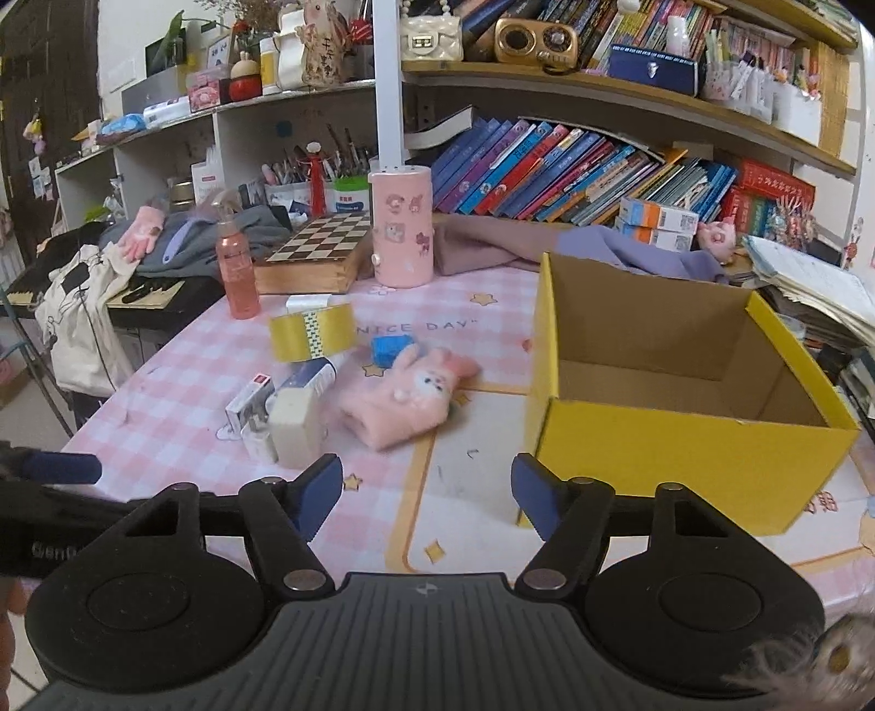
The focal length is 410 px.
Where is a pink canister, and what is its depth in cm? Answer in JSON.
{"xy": [402, 193], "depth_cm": 49.8}
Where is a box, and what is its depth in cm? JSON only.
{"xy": [639, 213], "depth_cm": 60.5}
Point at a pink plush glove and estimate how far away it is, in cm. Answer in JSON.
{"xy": [405, 406], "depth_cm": 33.5}
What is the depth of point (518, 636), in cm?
4.4
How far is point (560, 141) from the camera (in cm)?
63.1
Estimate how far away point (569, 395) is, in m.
0.380
